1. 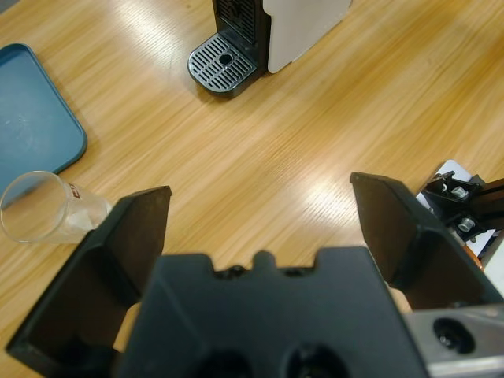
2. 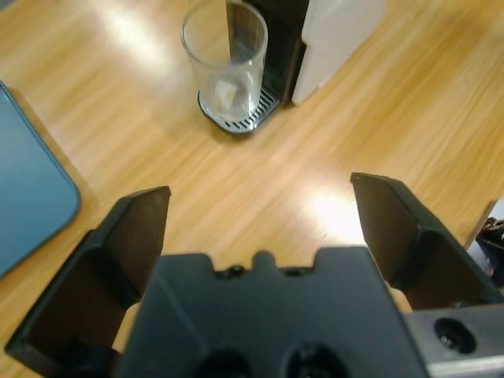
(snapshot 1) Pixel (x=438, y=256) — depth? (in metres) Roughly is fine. 0.07 m
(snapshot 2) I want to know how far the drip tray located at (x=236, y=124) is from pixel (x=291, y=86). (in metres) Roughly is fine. 0.08 m
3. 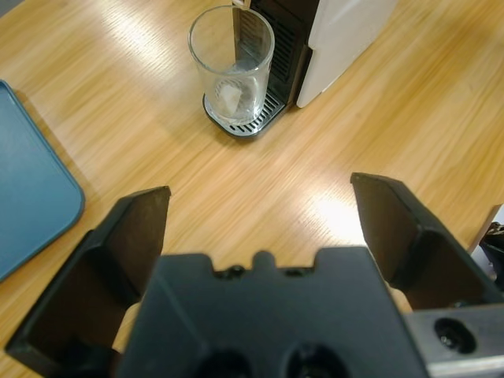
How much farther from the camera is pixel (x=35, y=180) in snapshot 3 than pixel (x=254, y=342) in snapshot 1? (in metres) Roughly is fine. 0.22 m
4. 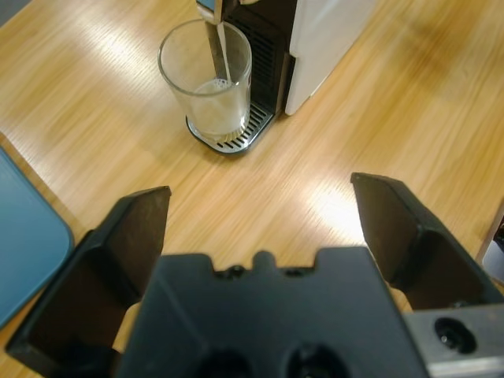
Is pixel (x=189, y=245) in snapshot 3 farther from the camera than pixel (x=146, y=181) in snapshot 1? no
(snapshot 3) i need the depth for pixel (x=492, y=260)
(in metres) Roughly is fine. 0.27 m
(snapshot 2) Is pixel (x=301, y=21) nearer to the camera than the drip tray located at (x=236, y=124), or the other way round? pixel (x=301, y=21)
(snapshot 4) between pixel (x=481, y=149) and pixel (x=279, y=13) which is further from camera pixel (x=481, y=149)
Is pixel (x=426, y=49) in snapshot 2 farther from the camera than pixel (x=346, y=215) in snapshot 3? yes
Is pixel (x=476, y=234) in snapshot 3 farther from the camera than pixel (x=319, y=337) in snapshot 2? yes
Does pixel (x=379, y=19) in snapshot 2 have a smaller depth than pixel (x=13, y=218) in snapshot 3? no
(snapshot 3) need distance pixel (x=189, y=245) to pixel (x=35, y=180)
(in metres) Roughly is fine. 0.19 m
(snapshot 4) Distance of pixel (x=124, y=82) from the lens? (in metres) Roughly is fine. 0.29 m
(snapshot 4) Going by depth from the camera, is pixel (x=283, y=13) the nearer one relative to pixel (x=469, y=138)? yes
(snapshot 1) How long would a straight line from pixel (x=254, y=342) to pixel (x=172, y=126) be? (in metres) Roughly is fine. 0.34 m
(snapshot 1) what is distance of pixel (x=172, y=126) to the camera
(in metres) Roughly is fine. 0.34 m
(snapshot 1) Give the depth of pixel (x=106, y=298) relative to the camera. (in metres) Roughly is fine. 0.08 m
